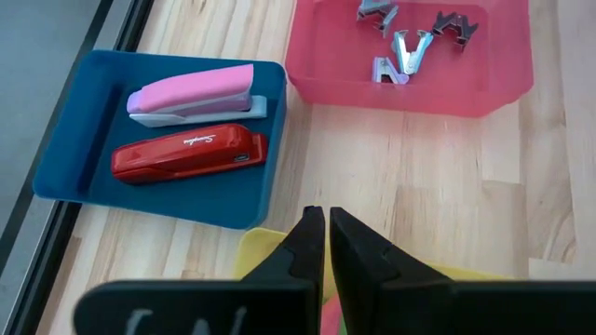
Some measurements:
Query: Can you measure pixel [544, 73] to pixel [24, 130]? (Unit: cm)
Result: 196.9 centimeters
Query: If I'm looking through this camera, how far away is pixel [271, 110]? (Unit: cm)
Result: 38.7 centimeters
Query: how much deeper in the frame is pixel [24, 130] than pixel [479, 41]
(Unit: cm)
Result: 106.4 centimeters
